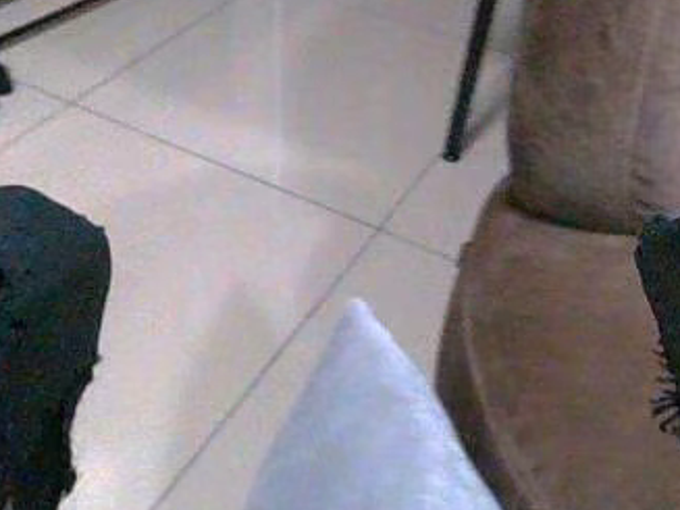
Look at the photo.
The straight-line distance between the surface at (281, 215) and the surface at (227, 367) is 0.258 m.
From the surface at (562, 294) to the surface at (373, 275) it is 0.535 m.
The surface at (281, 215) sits 1.145 m from the camera.
